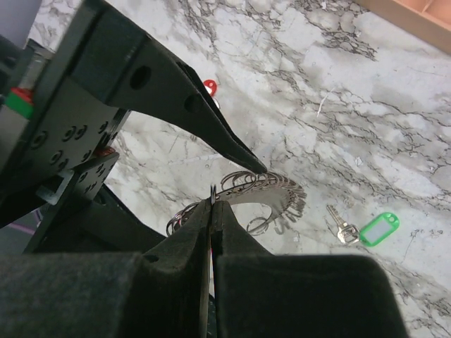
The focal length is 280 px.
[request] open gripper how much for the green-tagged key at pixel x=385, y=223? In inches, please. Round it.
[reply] about 1 inch
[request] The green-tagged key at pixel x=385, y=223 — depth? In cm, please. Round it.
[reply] about 32 centimeters
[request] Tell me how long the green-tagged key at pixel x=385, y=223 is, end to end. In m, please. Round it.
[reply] about 0.05 meters
